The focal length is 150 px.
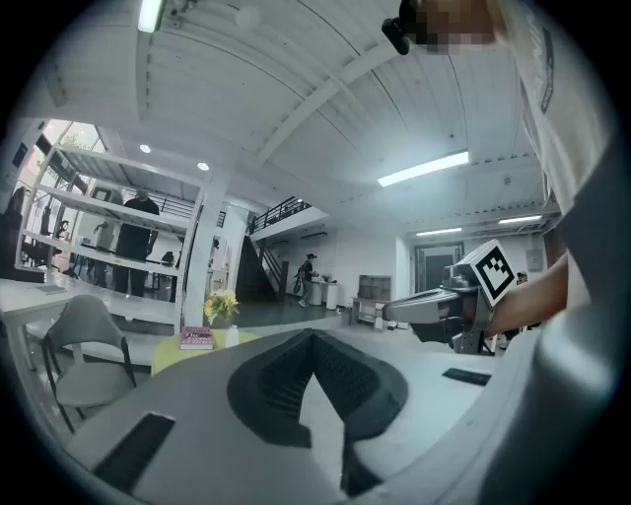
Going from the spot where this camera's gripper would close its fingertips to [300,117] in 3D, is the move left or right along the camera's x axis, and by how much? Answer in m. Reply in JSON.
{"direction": "left", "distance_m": 0.172}

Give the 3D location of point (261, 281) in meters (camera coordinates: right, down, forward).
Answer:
(-1.766, 1.018, 4.715)

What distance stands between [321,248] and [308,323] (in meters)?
2.888

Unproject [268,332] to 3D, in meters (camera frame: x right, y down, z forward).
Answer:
(-0.749, 1.327, 2.169)

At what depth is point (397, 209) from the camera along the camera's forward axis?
324.2cm

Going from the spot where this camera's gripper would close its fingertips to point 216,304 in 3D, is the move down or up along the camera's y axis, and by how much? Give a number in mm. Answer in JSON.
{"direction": "down", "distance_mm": 185}

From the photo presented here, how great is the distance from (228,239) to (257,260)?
137.3cm

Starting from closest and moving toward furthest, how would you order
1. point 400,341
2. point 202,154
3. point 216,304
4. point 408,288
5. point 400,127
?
point 216,304 → point 400,127 → point 202,154 → point 400,341 → point 408,288

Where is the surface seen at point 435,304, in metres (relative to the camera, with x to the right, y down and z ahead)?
(0.158, 0.070, 0.158)

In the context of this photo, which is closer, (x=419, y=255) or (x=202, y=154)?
(x=202, y=154)

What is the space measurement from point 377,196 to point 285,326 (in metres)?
3.112

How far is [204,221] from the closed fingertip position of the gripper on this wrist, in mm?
2003

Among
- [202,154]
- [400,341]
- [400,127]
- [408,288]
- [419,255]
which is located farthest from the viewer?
[419,255]

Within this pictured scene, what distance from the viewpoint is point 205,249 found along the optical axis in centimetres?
154.6

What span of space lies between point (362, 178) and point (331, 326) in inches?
124.67

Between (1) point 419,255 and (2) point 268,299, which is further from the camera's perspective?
(1) point 419,255

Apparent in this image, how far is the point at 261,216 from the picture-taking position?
7211 millimetres

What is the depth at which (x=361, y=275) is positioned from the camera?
154.55 inches

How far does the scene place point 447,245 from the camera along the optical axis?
491.9cm

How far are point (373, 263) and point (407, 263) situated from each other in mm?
1417

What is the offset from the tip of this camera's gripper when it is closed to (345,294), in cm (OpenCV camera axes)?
(86.9, 120.1, 402.6)

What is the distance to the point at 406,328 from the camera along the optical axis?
313.5cm

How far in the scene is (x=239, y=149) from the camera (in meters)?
1.865

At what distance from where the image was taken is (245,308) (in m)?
3.015

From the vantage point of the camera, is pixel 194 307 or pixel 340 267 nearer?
pixel 194 307

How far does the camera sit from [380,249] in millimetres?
3735

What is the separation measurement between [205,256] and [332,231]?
4.007 m
